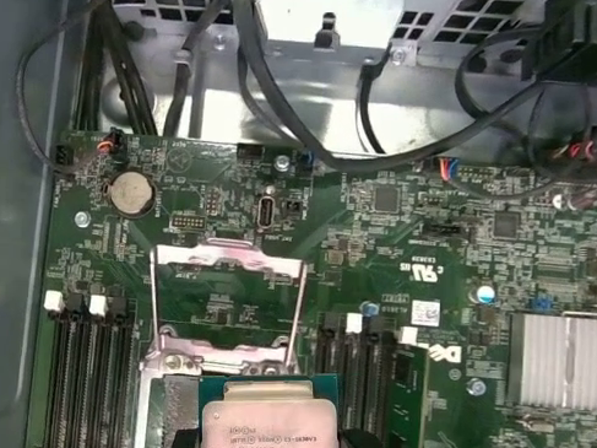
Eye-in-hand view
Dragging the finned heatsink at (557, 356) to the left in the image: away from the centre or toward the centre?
Toward the centre.
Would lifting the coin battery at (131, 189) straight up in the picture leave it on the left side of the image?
Yes.
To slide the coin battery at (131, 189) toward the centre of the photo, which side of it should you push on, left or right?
Left.
